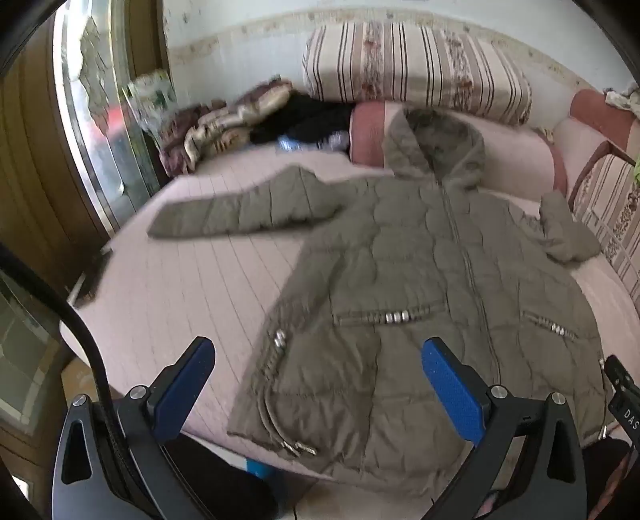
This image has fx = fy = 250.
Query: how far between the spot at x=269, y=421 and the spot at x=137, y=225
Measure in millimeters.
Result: 707 millimeters
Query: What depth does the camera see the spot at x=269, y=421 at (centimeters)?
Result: 18.5 centimeters
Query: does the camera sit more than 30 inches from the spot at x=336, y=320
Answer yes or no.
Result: no
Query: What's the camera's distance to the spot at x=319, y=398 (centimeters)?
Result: 20.3 centimeters
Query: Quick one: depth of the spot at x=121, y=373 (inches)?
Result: 10.3 inches
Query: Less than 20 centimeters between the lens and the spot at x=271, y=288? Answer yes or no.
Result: no
